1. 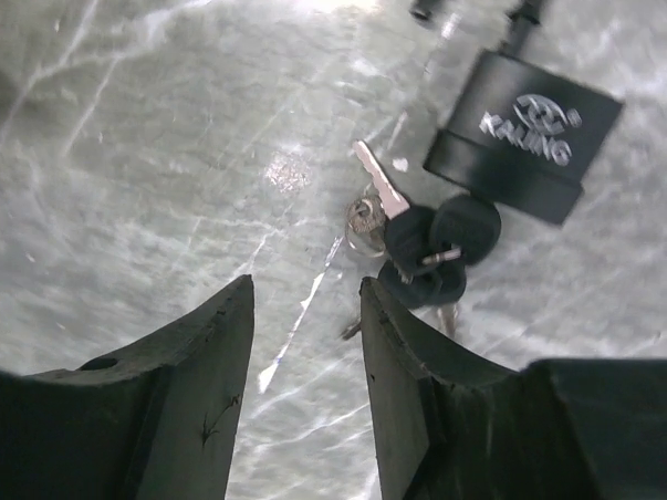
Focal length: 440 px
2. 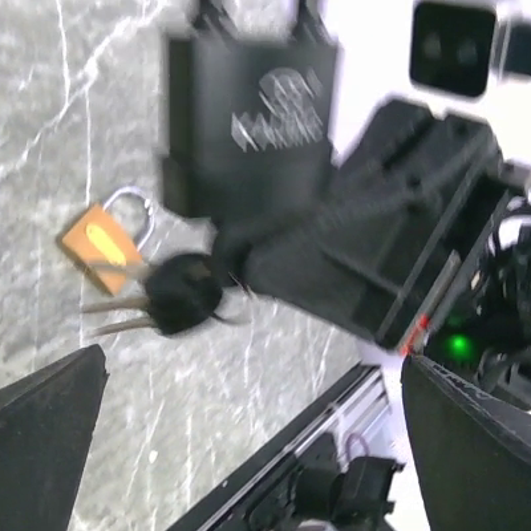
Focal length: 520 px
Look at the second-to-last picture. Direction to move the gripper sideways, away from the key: left.
